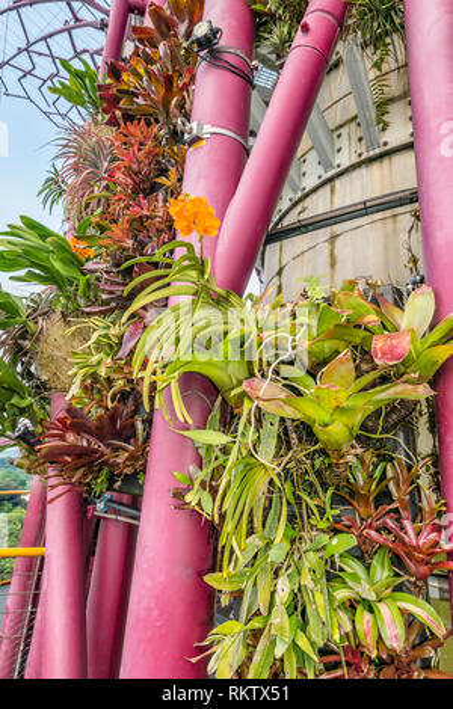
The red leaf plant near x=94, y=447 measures 0.42 m across.
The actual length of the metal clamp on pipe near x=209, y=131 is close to 0.27 m.
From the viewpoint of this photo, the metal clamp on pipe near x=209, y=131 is 2.04 m away.
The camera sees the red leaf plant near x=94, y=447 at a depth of 1.86 m.
